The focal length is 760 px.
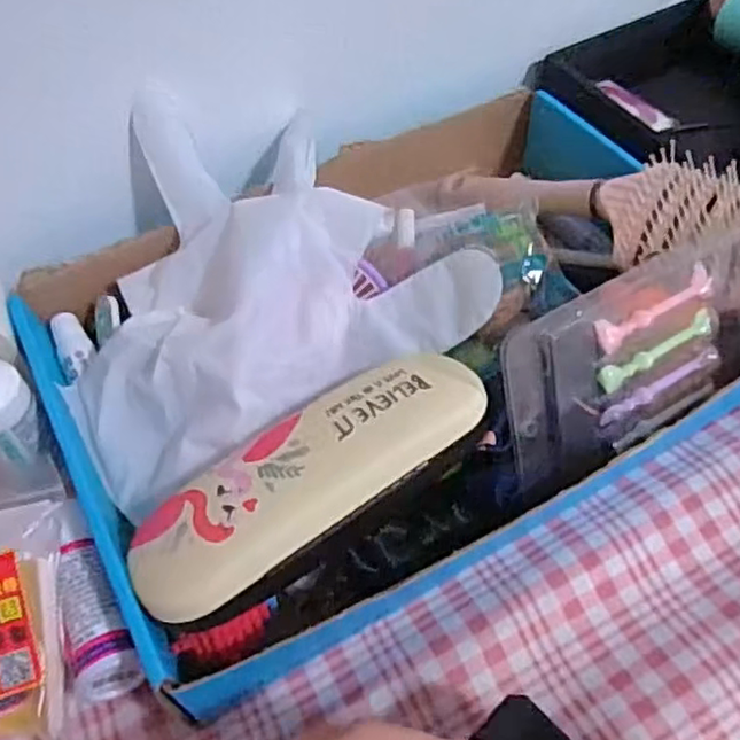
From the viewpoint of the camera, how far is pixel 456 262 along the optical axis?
343 millimetres

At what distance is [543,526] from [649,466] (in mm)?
63

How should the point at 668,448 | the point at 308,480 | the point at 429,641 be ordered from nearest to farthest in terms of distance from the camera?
the point at 308,480 → the point at 429,641 → the point at 668,448

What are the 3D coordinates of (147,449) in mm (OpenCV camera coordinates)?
(-101, 36, 344)

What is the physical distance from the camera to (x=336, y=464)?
290 mm

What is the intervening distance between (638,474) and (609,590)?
2.41 inches

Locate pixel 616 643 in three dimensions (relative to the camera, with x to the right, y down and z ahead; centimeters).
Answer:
(10.4, 11.5, 31.9)

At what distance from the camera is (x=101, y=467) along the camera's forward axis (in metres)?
0.347

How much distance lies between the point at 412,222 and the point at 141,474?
18.5cm

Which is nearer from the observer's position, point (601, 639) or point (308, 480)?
point (308, 480)

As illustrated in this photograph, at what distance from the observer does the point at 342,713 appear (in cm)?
30.4

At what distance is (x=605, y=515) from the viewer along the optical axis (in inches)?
13.77

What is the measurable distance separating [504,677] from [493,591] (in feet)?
0.114

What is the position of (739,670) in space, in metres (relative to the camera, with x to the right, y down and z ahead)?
(0.148, 0.121, 0.304)

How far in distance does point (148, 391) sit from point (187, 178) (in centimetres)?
11.6

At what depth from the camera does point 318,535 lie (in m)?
0.281

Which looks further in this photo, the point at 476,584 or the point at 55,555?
the point at 476,584

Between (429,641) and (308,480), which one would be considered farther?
(429,641)

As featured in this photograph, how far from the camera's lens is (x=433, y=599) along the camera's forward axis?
13.16 inches

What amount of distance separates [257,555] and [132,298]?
168mm

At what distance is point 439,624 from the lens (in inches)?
12.73

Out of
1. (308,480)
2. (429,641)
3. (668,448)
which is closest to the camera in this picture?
(308,480)

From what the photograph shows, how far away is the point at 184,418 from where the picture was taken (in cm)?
33.8
